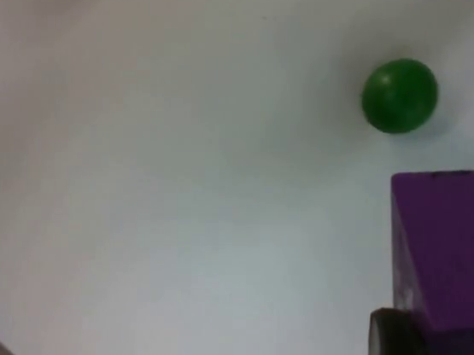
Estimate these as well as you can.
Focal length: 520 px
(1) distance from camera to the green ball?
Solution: 29.8cm
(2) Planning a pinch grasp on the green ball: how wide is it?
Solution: 4.3cm
